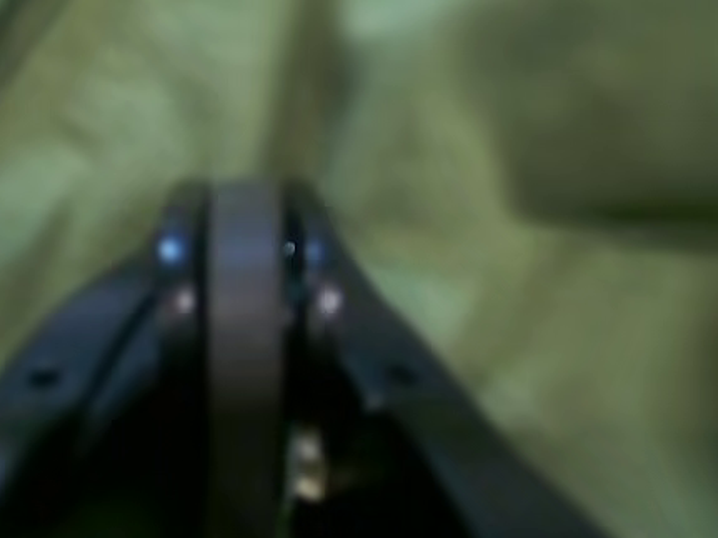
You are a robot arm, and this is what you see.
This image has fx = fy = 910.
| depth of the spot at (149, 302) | 9.4 cm. |
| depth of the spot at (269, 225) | 10.6 cm. |
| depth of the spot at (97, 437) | 7.8 cm. |
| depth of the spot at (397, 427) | 7.8 cm. |
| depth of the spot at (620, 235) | 15.2 cm. |
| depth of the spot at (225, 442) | 9.7 cm. |
